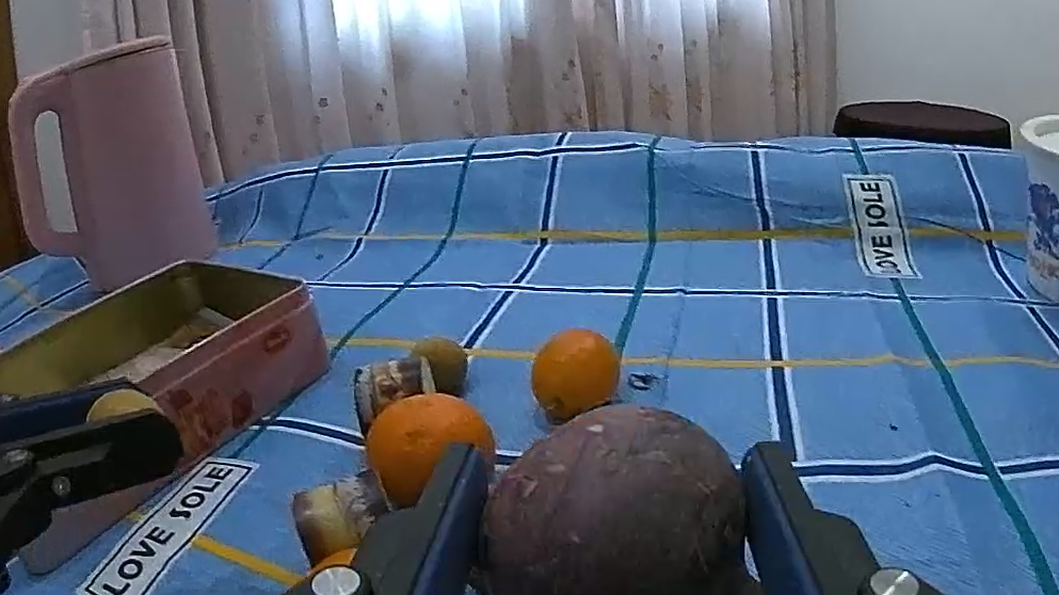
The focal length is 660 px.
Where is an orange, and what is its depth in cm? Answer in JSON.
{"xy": [575, 373], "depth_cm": 25.9}
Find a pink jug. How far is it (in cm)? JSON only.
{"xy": [130, 162], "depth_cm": 44.5}
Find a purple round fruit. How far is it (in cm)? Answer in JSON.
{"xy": [615, 523], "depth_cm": 9.4}
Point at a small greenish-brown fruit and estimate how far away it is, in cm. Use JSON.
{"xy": [444, 354], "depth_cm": 28.8}
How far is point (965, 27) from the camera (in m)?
2.04
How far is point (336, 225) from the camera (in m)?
0.52
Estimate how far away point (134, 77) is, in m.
0.43
